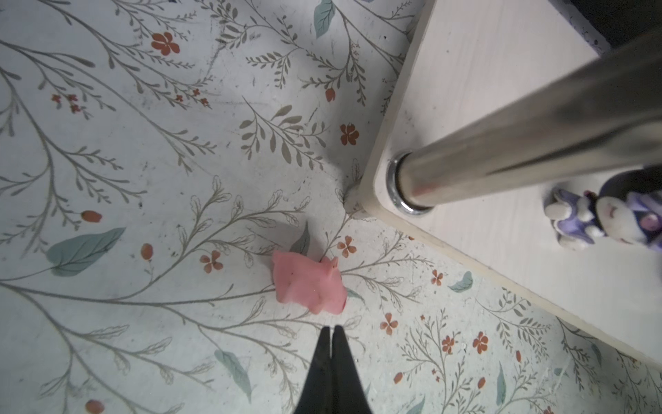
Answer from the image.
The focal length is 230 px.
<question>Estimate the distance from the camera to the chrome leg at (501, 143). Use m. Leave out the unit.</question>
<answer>0.064</answer>
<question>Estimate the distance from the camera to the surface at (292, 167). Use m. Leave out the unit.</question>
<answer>0.160</answer>
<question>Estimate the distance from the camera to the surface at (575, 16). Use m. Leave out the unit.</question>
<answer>0.316</answer>
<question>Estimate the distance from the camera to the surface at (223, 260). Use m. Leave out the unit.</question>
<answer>0.140</answer>
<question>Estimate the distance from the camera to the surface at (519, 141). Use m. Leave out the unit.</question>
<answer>0.060</answer>
